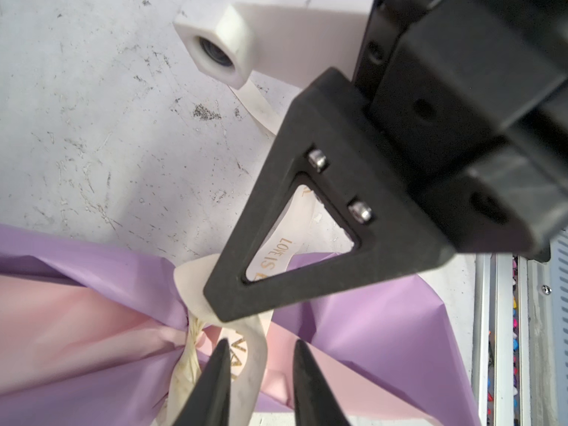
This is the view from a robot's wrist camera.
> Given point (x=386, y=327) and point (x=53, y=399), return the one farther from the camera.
Point (x=386, y=327)
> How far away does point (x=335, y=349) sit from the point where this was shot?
About 17.2 cm
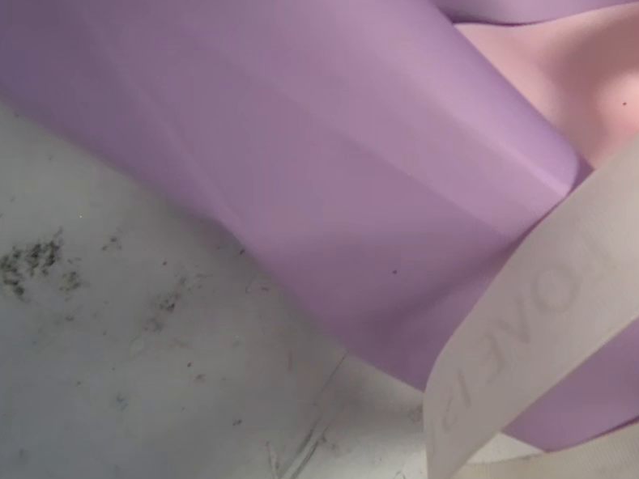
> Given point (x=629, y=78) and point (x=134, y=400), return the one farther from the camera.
Point (x=134, y=400)
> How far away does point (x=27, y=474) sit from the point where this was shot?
About 16.8 cm
